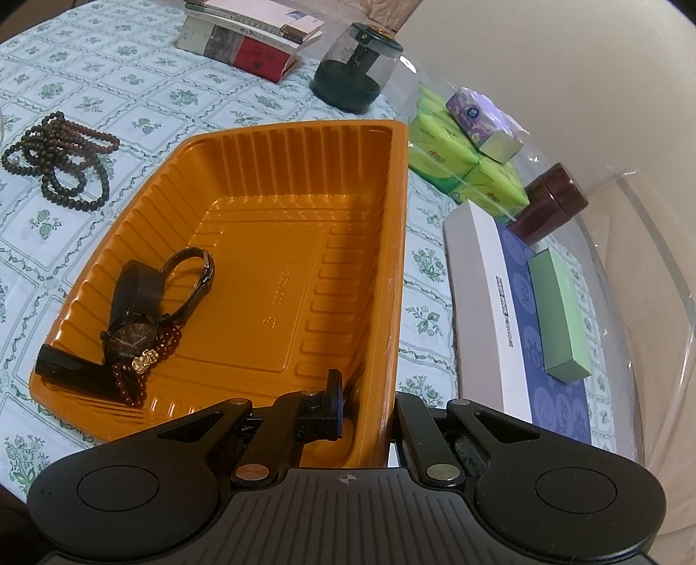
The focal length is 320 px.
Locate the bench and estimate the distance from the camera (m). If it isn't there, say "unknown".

unknown

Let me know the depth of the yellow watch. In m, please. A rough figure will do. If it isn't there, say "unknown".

unknown

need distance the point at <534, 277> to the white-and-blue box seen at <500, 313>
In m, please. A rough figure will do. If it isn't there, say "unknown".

0.15m

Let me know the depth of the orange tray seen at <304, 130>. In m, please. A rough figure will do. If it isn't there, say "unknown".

0.24m

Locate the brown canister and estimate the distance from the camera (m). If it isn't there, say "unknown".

<548, 200>, 0.52m

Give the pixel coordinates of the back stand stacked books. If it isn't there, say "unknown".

<252, 39>

